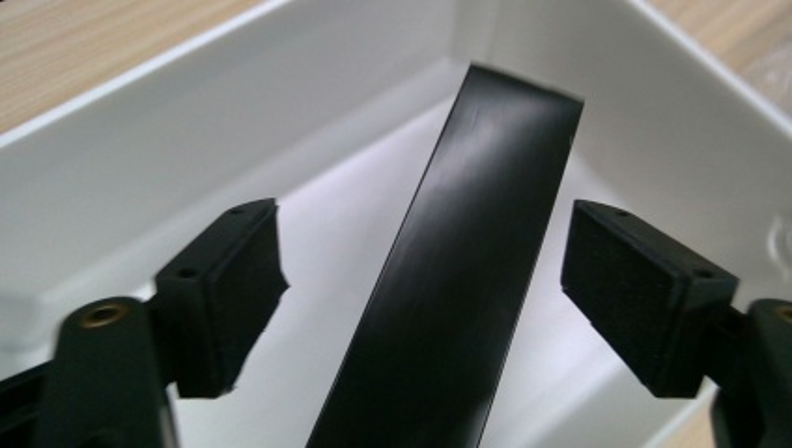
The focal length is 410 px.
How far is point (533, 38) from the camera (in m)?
0.198
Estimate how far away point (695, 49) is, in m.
0.144
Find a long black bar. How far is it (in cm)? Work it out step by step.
Pixel: (417, 379)
Endpoints: (390, 250), (519, 306)
Size in pixels = √((519 − 390)² + (306 − 250)²) = 141 px
Physical size ≈ 4.1 cm
Distance from the camera = focal length × physical size ÷ size in pixels = 410 × 4.1 ÷ 141 = 11.9 cm
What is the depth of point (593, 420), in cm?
16.6
